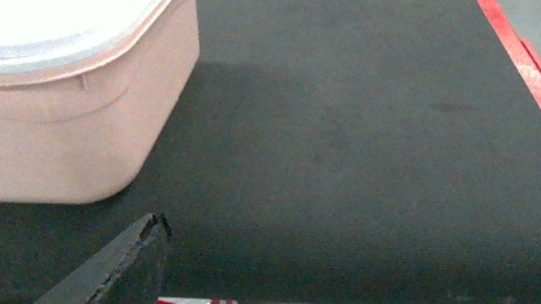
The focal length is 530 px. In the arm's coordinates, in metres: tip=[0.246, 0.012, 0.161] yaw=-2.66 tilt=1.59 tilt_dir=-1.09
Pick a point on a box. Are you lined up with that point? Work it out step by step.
Box: pixel (47, 114)
Spot straight below the gripper: below the picture
Error right in the picture ≈ -0.205 m
Error up in the picture ≈ 0.237 m
Picture right, in the arm's axes = (cos(yaw), sin(yaw)) = (cos(-2.66), sin(-2.66)) = (-0.886, -0.463)
Picture up, in the arm's axes = (-sin(yaw), cos(yaw)) = (0.463, -0.886)
Move = error right × picture right + error up × picture up = -0.205 × (-0.886, -0.463) + 0.237 × (0.463, -0.886) = (0.291, -0.115) m
Target = tip + move = (0.246, 0.012) + (0.291, -0.115) = (0.537, -0.103) m
Distance to move = √(0.291² + (-0.115)²) = 0.313 m
Lined up (within 0.02 m)? 0.313 ≥ 0.02, so no
